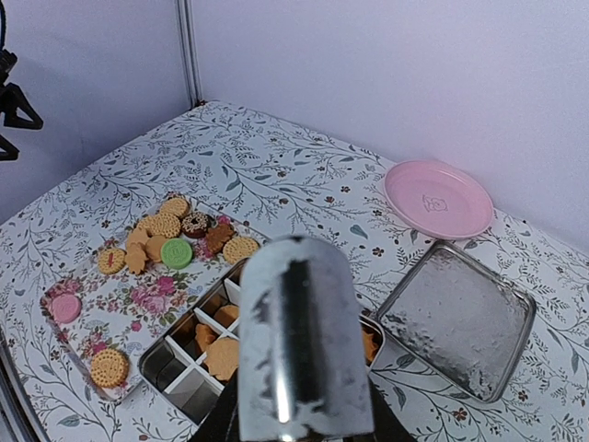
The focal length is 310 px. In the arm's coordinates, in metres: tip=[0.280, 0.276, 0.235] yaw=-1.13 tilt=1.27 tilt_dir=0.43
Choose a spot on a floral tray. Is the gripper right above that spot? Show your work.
Floral tray: pixel (130, 308)
Going straight down, the gripper lands at: (299, 379)
Gap right in the image ≈ -0.212 m
Gap up in the image ≈ 0.150 m
Image right, in the arm's axes = (cos(yaw), sin(yaw)) = (cos(-1.13), sin(-1.13)) = (0.427, -0.904)
Image up, in the arm's axes = (-sin(yaw), cos(yaw)) = (0.904, 0.427)
Move = gap right * image right + gap up * image up = -0.212 * (0.427, -0.904) + 0.150 * (0.904, 0.427) = (0.045, 0.256) m
Target = tip + move = (0.280, 0.276) + (0.045, 0.256) = (0.325, 0.532) m
Length of the move = sqrt(0.045^2 + 0.256^2) = 0.260 m
Lined up (within 0.02 m)? 0.260 >= 0.02, so no
